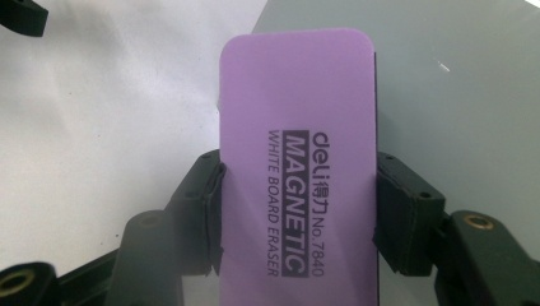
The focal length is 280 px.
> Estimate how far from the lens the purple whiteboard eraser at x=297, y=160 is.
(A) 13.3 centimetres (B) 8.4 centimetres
(B) 8.4 centimetres
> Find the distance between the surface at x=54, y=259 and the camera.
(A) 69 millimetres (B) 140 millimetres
(B) 140 millimetres
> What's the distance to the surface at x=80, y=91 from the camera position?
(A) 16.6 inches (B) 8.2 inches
(B) 8.2 inches
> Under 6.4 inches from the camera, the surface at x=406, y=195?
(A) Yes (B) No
(A) Yes
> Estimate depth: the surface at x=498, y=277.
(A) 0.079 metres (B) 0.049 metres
(B) 0.049 metres
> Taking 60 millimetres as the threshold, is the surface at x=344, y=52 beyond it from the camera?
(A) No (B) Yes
(B) Yes
